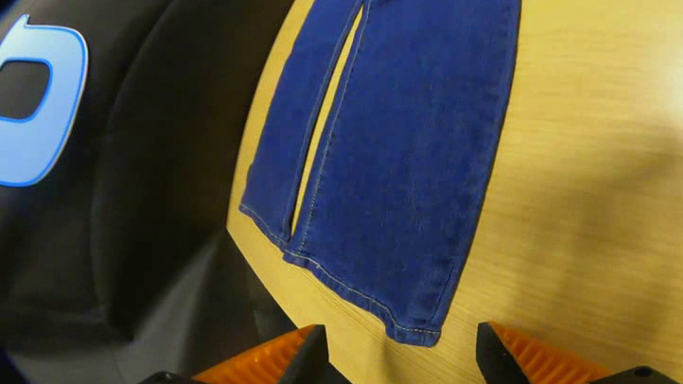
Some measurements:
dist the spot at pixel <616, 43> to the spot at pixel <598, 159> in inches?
2.9 in.
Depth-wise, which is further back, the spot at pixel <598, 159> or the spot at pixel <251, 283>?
The spot at pixel <251, 283>.
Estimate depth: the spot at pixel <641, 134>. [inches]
3.2 in.
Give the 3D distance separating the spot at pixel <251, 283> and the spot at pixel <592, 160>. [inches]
21.3 in.
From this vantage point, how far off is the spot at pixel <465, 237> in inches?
6.2 in.
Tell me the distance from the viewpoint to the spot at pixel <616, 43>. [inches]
3.4 in.
